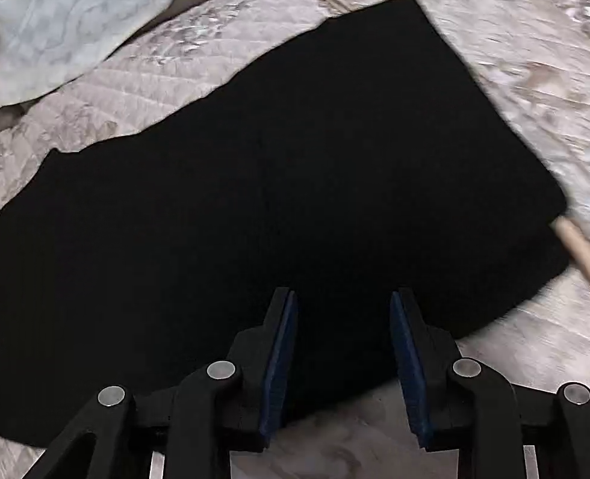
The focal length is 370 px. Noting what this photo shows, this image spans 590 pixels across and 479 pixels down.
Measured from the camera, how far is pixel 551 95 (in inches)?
5.66

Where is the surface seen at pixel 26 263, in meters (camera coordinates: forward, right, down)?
(0.218, -0.198, 0.022)

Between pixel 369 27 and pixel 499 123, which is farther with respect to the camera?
pixel 369 27

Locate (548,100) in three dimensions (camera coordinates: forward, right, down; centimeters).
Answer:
(14.2, 12.5, -6.7)

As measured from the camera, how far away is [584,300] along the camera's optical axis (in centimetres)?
10.1

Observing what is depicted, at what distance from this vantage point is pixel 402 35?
159 millimetres

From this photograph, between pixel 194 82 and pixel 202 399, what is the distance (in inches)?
10.37

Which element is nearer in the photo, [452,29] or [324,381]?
[324,381]

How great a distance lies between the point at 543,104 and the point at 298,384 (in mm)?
167

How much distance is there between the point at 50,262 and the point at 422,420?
232mm

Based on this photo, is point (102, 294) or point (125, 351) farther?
point (102, 294)

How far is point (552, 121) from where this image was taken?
136mm

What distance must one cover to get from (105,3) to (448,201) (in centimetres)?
50.8

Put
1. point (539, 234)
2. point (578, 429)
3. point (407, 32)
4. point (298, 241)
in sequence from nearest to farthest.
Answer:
point (578, 429) < point (539, 234) < point (298, 241) < point (407, 32)

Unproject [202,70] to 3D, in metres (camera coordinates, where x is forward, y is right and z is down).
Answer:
(0.280, -0.081, -0.138)

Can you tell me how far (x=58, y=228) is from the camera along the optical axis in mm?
216

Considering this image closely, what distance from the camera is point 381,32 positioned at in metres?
0.164

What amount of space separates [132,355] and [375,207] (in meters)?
0.121

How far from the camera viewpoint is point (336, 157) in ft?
0.481

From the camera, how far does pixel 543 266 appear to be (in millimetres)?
109

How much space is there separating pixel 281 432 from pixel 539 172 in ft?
0.433

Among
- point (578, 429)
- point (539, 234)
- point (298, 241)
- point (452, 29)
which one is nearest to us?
point (578, 429)

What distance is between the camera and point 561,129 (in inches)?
5.18
